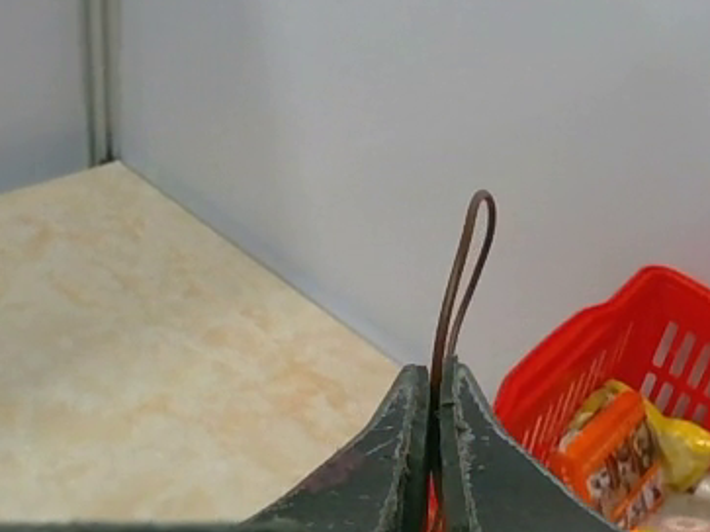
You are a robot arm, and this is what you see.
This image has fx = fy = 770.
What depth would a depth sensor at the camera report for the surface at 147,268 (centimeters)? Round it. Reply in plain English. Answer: Depth: 85 cm.
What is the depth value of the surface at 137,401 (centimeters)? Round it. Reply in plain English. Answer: It's about 70 cm away.
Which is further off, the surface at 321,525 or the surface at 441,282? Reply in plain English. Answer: The surface at 441,282 is deeper.
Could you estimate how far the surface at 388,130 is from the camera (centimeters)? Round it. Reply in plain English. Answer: 72 cm from the camera.
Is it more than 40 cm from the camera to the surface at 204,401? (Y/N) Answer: Y
